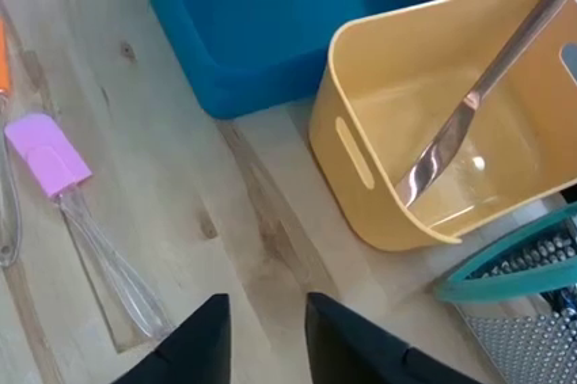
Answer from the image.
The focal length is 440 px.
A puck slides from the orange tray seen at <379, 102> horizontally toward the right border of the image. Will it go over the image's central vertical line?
no

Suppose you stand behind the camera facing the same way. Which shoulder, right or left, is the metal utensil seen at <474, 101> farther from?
left

